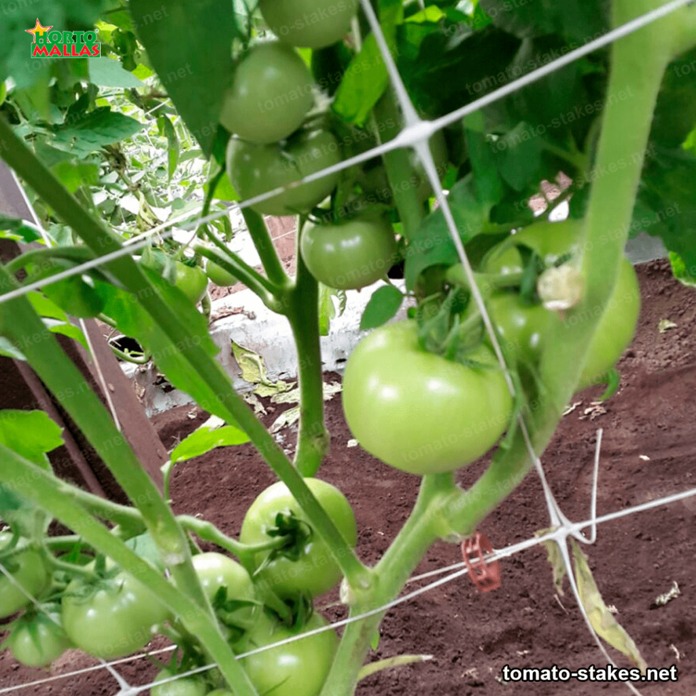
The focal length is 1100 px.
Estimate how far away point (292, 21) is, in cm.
44.3
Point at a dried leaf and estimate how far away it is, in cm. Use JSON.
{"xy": [602, 611], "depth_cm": 54.5}
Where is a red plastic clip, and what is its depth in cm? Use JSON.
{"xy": [478, 563], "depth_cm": 56.7}
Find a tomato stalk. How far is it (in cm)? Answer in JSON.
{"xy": [308, 368], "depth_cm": 70.2}
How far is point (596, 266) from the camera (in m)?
0.425
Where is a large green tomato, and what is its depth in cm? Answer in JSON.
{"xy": [423, 402], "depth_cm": 45.4}
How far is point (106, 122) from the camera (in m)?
0.792
